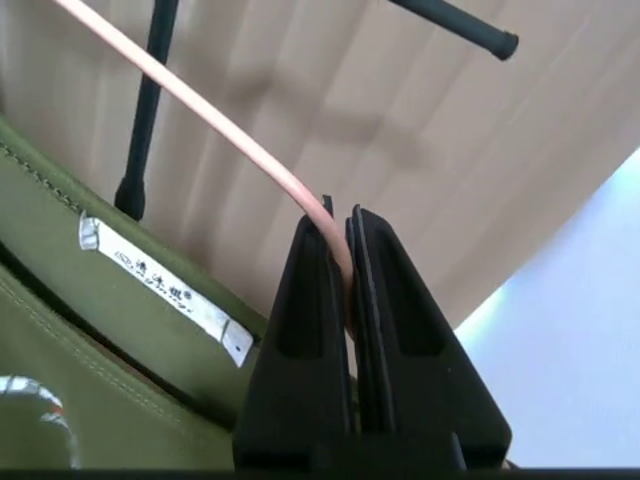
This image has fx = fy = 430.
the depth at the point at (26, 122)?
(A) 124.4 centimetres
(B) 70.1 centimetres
B
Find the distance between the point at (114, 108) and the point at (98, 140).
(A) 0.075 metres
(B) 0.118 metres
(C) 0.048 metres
A
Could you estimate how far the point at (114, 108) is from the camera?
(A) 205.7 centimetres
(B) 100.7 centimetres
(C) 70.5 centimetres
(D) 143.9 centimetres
C
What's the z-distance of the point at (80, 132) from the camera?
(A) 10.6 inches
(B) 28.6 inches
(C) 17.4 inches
B
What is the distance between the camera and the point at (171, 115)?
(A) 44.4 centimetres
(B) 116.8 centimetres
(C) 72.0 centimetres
C
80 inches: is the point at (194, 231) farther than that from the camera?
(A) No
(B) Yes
A
